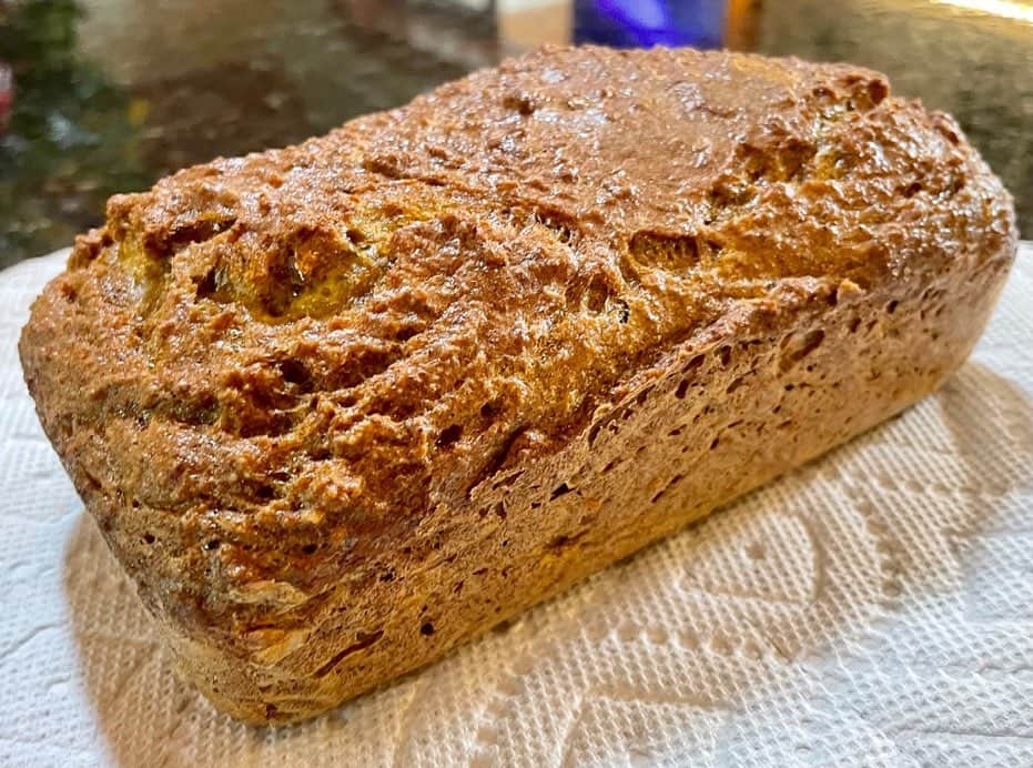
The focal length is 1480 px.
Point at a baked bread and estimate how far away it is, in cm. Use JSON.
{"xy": [493, 347], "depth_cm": 28.9}
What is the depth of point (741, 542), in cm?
33.8
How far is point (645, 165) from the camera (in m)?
0.329
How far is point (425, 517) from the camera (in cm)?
28.1
